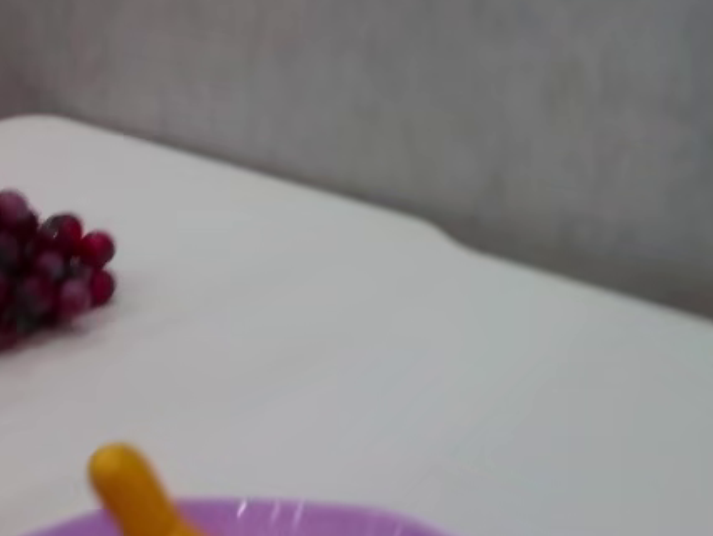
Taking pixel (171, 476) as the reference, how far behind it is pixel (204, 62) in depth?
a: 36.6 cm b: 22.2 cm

a

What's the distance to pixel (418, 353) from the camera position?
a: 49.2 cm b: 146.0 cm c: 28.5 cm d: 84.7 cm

a

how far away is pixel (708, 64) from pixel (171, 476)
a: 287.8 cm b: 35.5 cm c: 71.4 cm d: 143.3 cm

b

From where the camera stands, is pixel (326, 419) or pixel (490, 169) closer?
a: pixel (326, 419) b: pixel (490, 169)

a

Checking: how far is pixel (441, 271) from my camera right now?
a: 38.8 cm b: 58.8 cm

b

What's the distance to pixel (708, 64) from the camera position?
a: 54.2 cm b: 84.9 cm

a

